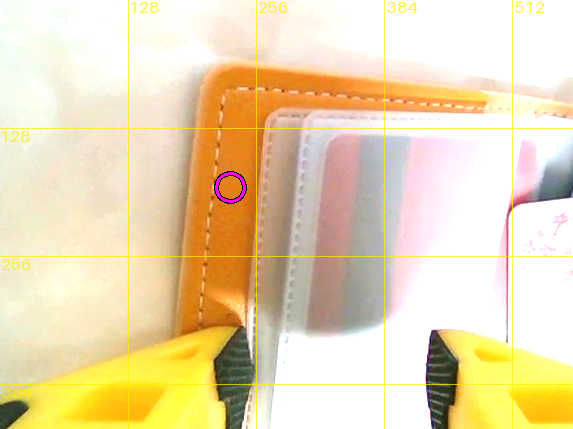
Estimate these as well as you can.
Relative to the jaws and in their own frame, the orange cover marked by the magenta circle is 2 centimetres left, 3 centimetres up and 0 centimetres forward.
